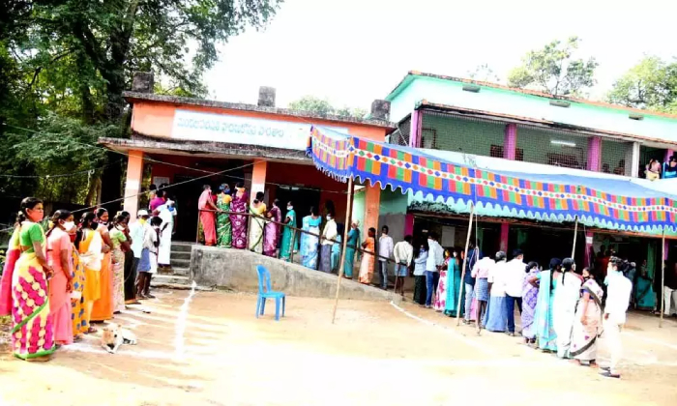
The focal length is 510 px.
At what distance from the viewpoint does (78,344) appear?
5422mm

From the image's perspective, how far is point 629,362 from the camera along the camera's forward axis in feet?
23.4

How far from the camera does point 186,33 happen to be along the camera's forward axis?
57.6 feet

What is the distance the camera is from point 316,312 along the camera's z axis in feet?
29.6

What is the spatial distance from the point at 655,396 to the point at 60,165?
50.0 feet

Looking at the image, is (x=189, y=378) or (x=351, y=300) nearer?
(x=189, y=378)

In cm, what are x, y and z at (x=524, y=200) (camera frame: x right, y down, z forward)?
(306, -4, 835)

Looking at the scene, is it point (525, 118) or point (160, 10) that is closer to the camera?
point (525, 118)

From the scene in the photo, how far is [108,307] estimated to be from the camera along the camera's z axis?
6.71 meters

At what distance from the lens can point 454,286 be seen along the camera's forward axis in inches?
394

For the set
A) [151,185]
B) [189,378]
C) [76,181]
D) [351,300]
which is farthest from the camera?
[76,181]

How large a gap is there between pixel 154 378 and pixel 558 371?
4599 mm

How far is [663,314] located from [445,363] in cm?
1068

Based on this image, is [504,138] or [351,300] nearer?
[351,300]

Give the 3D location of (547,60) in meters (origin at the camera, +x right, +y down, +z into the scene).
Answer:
(10.44, -7.12, 25.34)

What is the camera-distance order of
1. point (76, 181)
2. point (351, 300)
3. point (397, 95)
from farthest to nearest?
point (76, 181) > point (397, 95) > point (351, 300)

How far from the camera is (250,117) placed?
12406 mm

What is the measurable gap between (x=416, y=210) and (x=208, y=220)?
5372 mm

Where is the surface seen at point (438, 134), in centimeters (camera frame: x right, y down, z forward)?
(280, -191, 1423)

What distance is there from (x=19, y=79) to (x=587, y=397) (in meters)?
16.8

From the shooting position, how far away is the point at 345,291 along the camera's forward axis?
10883 millimetres

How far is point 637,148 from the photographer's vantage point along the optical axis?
15.4 meters

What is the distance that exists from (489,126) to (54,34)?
39.9 ft
